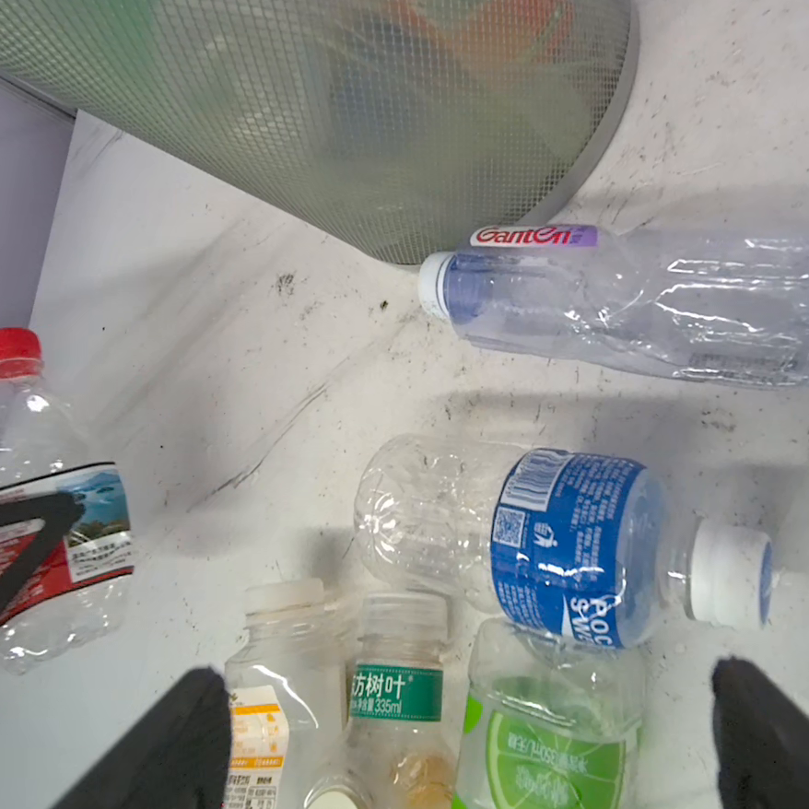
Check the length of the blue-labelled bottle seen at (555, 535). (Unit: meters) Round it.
0.16
